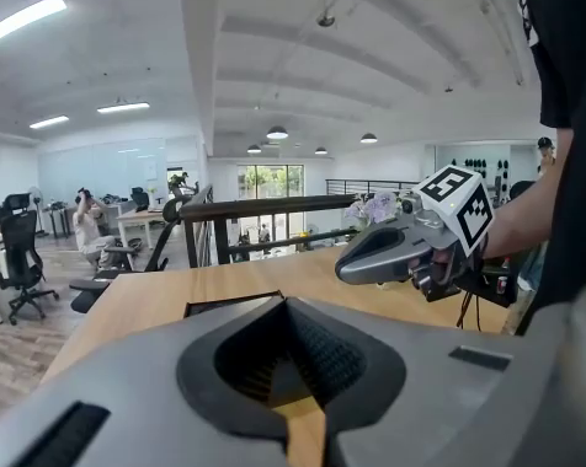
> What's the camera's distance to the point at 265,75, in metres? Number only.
3.330
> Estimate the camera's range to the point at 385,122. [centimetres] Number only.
531.2
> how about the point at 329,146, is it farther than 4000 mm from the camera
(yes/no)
yes
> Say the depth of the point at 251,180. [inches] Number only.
247.8
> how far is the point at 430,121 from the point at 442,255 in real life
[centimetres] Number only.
676.0
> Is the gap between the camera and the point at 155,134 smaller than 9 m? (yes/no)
yes
